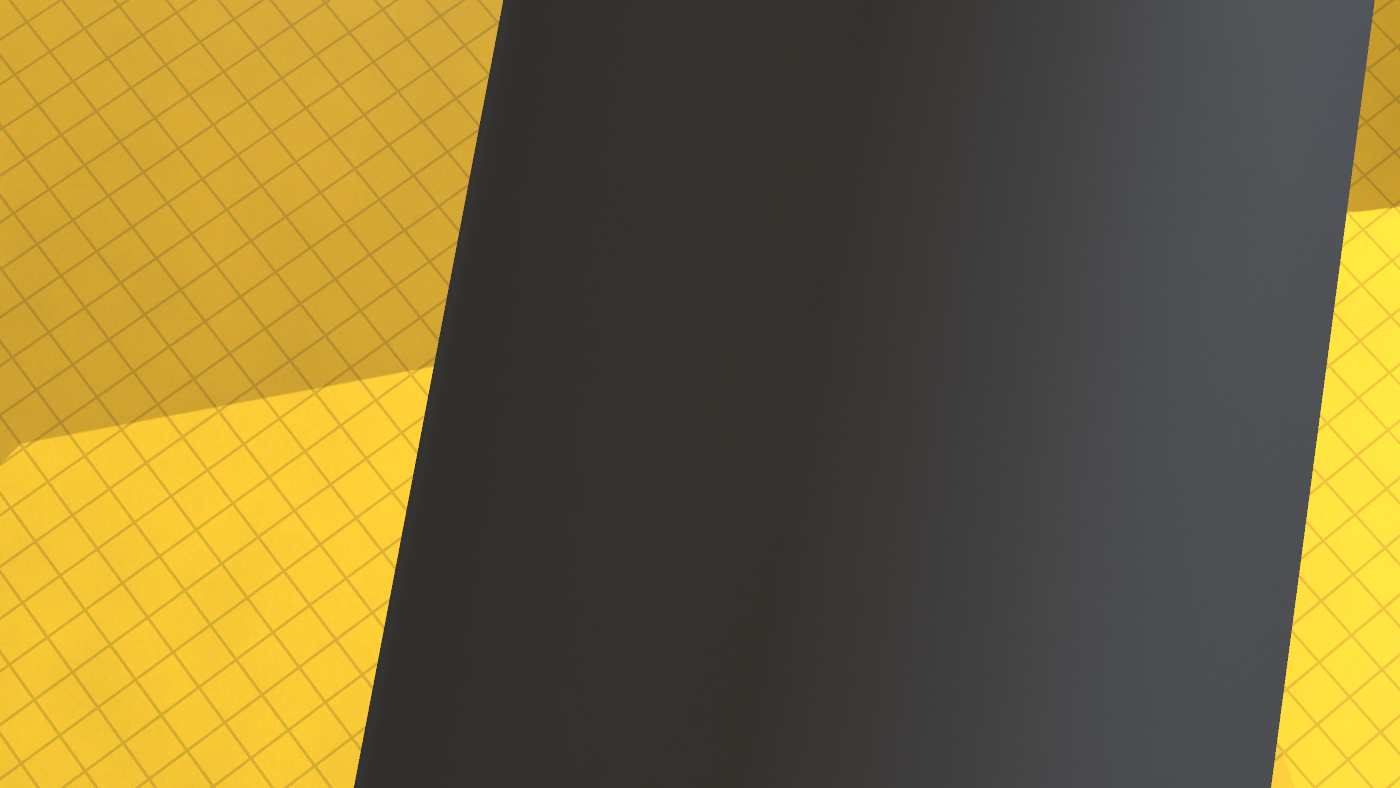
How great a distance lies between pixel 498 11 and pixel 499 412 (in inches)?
14.86

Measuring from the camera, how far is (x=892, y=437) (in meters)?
0.140

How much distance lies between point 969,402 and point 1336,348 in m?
0.378

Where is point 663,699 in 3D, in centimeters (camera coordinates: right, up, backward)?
(-0.2, -1.8, -13.9)

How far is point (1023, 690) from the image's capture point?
139mm

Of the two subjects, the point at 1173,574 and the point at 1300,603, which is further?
the point at 1300,603

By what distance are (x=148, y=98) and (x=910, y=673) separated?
1.326ft

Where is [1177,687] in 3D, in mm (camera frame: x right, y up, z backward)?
(30, -18, -144)

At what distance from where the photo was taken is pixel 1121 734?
5.58 inches

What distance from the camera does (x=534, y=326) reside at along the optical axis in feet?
0.496

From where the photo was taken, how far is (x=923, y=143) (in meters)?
0.142

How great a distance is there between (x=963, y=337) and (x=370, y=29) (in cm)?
39.4

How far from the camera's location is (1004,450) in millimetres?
140

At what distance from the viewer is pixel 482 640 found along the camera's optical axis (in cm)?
14.8

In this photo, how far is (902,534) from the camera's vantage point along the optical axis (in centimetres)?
13.9

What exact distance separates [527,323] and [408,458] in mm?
338

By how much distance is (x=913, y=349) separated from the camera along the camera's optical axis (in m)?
0.140

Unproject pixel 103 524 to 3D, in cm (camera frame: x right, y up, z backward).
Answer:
(-12.4, -2.7, -48.0)

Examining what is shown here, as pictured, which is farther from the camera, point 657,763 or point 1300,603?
point 1300,603
